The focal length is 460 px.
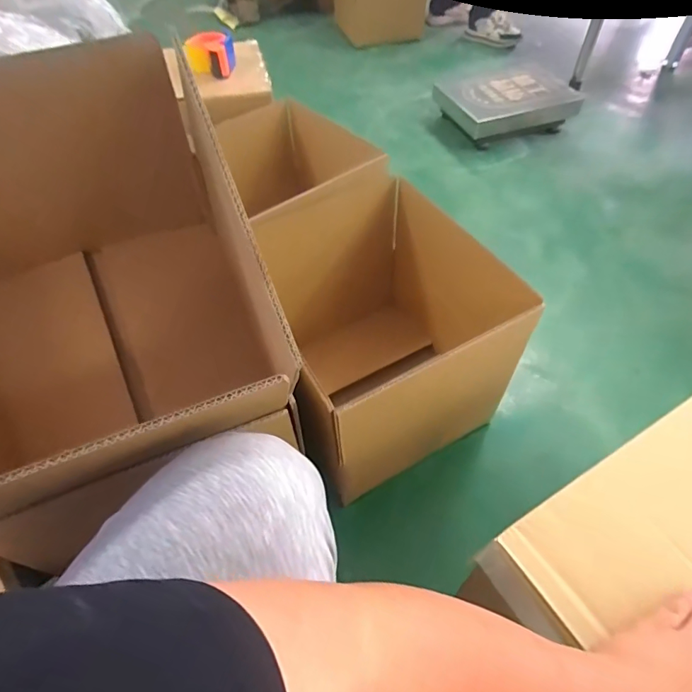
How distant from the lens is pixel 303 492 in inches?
13.98

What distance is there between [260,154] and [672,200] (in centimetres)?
117.0

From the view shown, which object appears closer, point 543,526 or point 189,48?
point 543,526

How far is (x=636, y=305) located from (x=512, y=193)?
0.476 meters

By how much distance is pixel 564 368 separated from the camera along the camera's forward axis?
96.9 cm

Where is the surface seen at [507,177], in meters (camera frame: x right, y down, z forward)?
(0.487, -0.506, 1.378)

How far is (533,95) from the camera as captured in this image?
1.487 meters

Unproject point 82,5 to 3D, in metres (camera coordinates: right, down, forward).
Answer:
(-0.702, -0.907, 1.218)

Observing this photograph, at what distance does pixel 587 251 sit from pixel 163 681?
1300 mm

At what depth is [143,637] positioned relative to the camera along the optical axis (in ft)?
0.533

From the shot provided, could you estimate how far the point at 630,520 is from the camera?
17.90 inches

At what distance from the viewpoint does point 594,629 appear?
39.1cm

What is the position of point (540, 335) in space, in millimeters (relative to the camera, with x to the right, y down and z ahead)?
(444, -23, 1042)

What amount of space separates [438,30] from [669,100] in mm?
1013

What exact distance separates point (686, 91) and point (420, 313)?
5.419 feet

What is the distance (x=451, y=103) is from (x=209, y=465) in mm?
1556

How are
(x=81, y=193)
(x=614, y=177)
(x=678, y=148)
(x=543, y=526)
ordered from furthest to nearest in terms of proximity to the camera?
(x=678, y=148)
(x=614, y=177)
(x=81, y=193)
(x=543, y=526)

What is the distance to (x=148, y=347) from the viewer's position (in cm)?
73.0

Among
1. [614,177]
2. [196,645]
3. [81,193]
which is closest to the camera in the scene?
[196,645]

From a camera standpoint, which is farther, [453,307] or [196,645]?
[453,307]

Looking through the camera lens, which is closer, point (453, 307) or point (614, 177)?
point (453, 307)

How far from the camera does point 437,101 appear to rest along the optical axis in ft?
5.311

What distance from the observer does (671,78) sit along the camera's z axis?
1.793 metres
